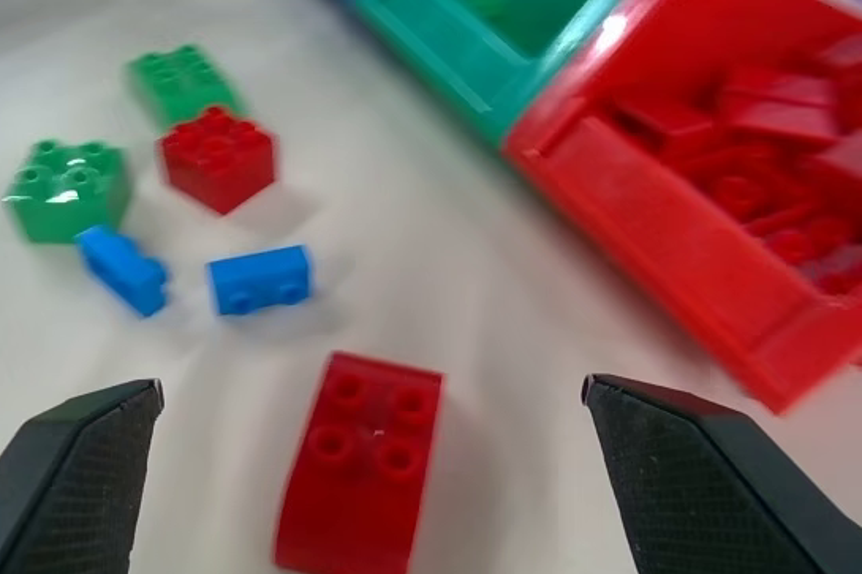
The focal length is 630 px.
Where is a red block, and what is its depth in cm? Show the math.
Pixel: (353, 494)
Edges: (295, 458), (422, 486)
Size in the image = sqrt((422 - 295)^2 + (486 - 458)^2) = 130 px
Real size ≈ 3.0 cm
Distance from the camera = focal length * real size / size in the image = 630 * 3.0 / 130 = 14.5 cm
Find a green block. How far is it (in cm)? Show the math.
Pixel: (68, 190)
Edges: (8, 191), (130, 191)
Size in the image = 130 - 8 = 122 px
Real size ≈ 3.9 cm
Distance from the camera = focal length * real size / size in the image = 630 * 3.9 / 122 = 20.1 cm
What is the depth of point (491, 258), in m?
0.218
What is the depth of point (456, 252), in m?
0.220
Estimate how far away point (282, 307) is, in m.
0.203
